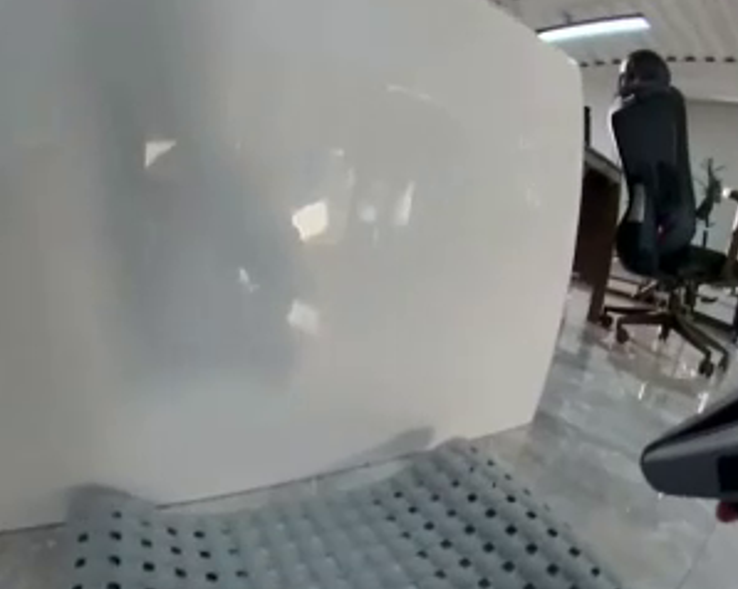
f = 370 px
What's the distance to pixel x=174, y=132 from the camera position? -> about 0.281 metres
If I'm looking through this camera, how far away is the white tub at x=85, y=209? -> about 0.243 metres
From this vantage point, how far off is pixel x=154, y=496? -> about 0.290 metres
